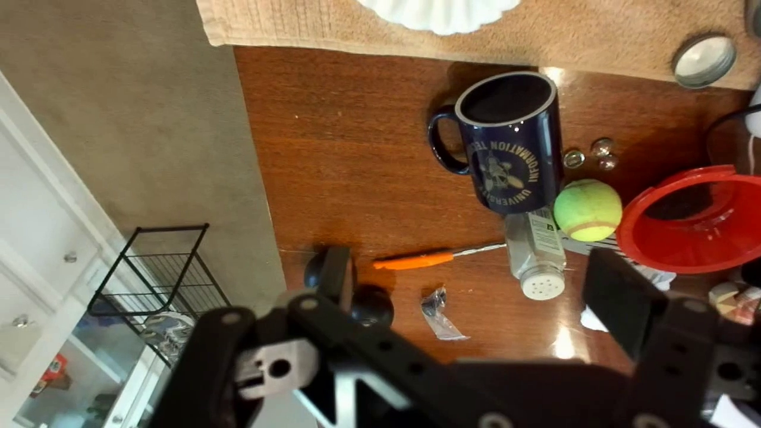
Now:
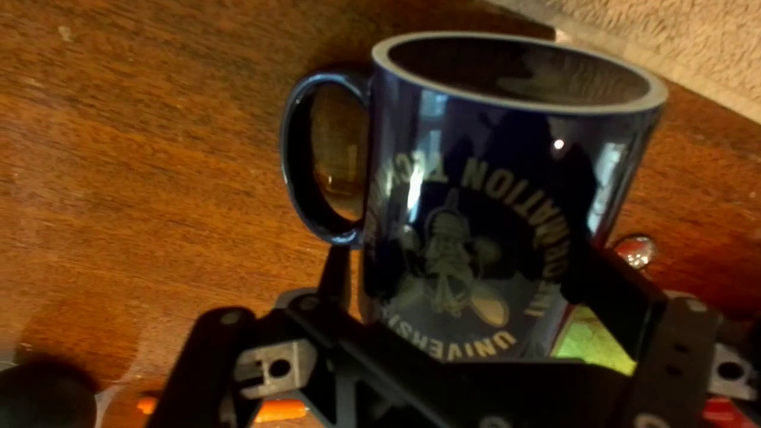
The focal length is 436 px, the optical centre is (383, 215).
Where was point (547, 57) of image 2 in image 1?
[522, 85]
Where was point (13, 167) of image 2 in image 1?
[320, 165]
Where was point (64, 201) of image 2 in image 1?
[339, 175]
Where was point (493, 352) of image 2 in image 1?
[517, 199]
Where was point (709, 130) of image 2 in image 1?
[618, 85]
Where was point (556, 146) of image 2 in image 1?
[516, 130]
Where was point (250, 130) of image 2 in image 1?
[410, 132]
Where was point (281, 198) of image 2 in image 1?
[427, 156]
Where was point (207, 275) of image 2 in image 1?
[397, 196]
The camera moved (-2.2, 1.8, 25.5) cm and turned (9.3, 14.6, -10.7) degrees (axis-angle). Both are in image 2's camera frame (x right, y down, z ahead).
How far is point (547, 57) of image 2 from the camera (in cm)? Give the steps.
In image 1: (522, 85)
Lens distortion: small
Corrected for the turn = (522, 85) rotated by (-9.3, -14.6, 10.7) degrees = (418, 179)
Shift in x = 418 - 547 = -129 px
Pixels from centre = 418 - 383 = 35 px
Depth = (focal length * move right - pixels from centre * move ahead) / shift = (436 * (-2.2) - 35 * 25.5) / (-129) = (-959.2 - 892.5) / (-129) = -1851.7 / (-129) = 14.4 cm
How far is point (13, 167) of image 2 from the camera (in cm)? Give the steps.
In image 1: (320, 165)
Lens distortion: small
Corrected for the turn = (320, 165) rotated by (-9.3, -14.6, 10.7) degrees = (206, 213)
Shift in x = 206 - 13 = 193 px
Pixels from centre = 206 - 383 = -177 px
Depth = (focal length * move right - pixels from centre * move ahead) / shift = (436 * (-2.2) - (-177) * 25.5) / 193 = (-959.2 - (-4513.5)) / 193 = 3554.3 / 193 = 18.4 cm
